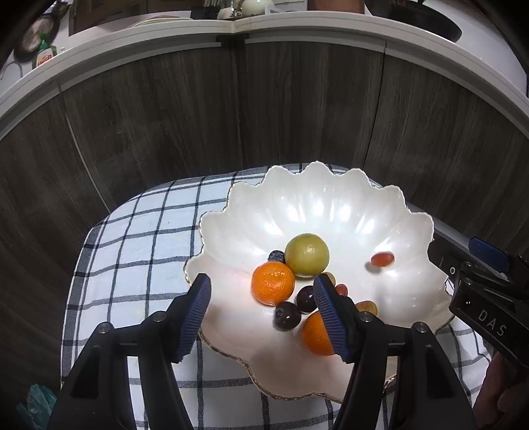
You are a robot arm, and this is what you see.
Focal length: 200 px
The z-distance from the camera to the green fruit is 19.7 centimeters.
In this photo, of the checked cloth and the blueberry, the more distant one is the checked cloth.
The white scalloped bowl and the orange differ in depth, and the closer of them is the orange.
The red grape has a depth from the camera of 20.2 centimeters.
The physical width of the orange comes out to 4.4 centimeters.
